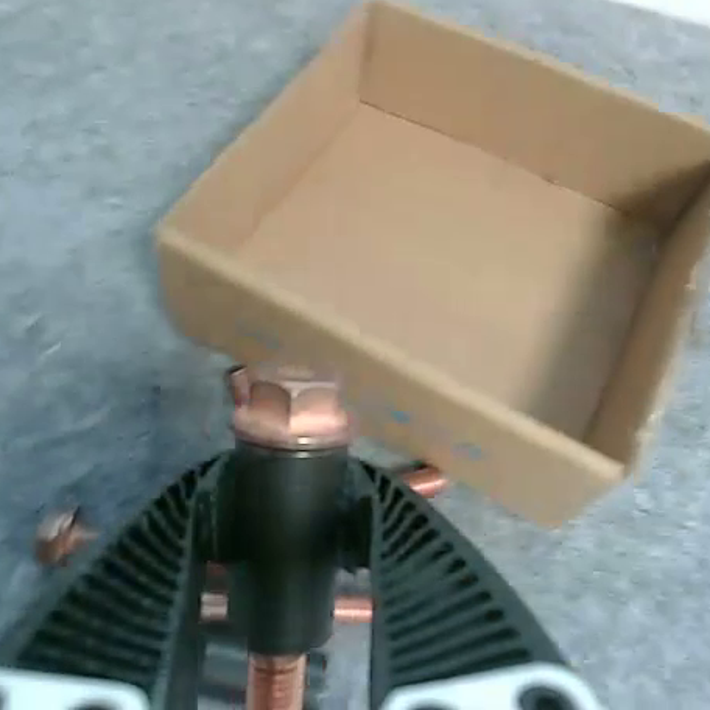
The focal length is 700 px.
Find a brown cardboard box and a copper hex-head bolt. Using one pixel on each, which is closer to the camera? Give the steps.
Brown cardboard box: at (456, 223), depth ≈ 29.2 cm
Copper hex-head bolt: at (287, 405), depth ≈ 11.0 cm
Depths: 11.0 < 29.2
Closer: copper hex-head bolt
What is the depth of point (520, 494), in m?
0.218
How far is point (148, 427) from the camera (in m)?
0.238
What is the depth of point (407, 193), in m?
0.298
